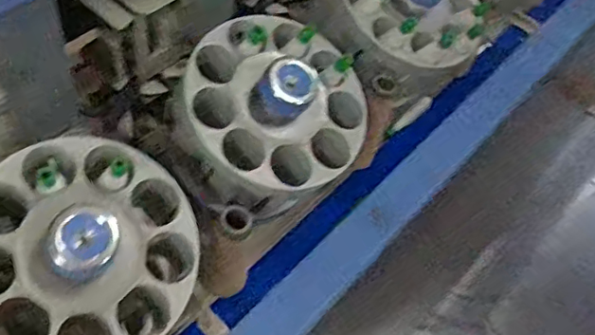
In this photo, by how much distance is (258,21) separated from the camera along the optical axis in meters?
0.73

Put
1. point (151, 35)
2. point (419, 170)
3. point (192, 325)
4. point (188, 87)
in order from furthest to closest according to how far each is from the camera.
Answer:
point (419, 170), point (192, 325), point (151, 35), point (188, 87)

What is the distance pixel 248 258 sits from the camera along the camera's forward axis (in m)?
1.19

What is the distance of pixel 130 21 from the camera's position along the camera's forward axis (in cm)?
77.5

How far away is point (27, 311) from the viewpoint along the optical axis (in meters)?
0.53

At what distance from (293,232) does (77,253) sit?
2.359 feet

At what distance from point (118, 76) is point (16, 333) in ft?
1.43

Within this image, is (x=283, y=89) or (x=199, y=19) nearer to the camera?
(x=283, y=89)

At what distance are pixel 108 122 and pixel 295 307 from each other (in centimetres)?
60.1

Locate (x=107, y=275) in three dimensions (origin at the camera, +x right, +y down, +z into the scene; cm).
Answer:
(-19.5, 11.1, 57.2)

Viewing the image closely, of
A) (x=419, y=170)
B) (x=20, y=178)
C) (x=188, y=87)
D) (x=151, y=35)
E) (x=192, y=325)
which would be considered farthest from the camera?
(x=419, y=170)

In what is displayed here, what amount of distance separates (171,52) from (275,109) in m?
0.27

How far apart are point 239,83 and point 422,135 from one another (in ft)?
3.09

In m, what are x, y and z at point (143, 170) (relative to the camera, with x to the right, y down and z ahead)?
(-0.172, 0.003, 0.623)

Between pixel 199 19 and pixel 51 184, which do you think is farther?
pixel 199 19

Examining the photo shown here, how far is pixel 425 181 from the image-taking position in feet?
5.17

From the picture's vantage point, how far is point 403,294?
4.493 ft

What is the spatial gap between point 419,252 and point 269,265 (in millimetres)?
385

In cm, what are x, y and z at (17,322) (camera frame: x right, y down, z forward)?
(-27.0, 14.9, 52.9)

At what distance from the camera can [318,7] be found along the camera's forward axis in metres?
0.86

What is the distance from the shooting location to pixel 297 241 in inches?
48.62

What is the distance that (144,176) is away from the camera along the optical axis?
624 millimetres

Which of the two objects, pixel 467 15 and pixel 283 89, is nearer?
pixel 283 89
